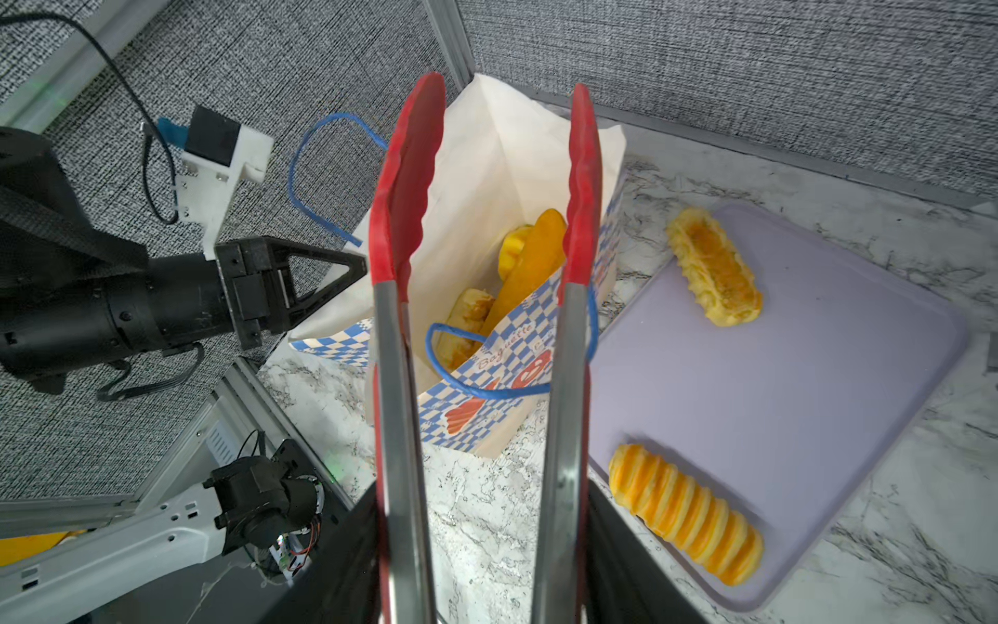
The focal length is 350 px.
Between the yellow bun at (512, 248) and the long tart, which would max() with key set to pixel x return, the yellow bun at (512, 248) or the long tart?
The long tart.

Sweeping across the picture rightward, which of the waffled bun at (470, 313) or the long tart gets touched last?
The long tart.

